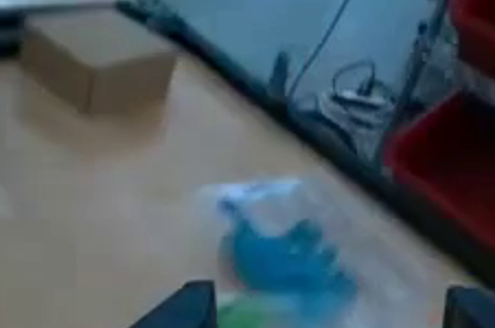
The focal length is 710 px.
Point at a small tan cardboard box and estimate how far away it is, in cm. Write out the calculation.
Location: (99, 60)
Opposite edges: (20, 62), (176, 62)
Apparent size = 176 - 20 = 156 px
Physical size ~ 14.9 cm
Depth = focal length * physical size / apparent size = 710 * 14.9 / 156 = 67.8 cm
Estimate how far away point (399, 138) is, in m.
1.568
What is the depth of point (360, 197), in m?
0.652
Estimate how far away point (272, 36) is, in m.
3.082
